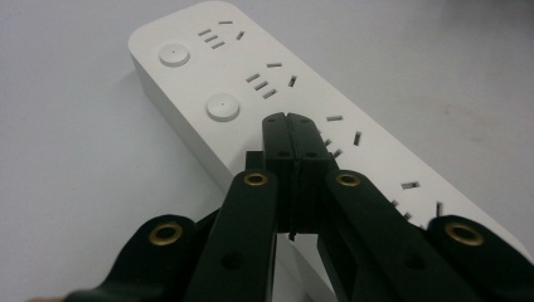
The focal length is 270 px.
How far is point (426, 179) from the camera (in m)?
0.111
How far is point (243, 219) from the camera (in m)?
0.061
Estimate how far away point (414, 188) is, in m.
0.108
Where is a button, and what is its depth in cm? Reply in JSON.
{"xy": [223, 107], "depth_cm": 12.1}
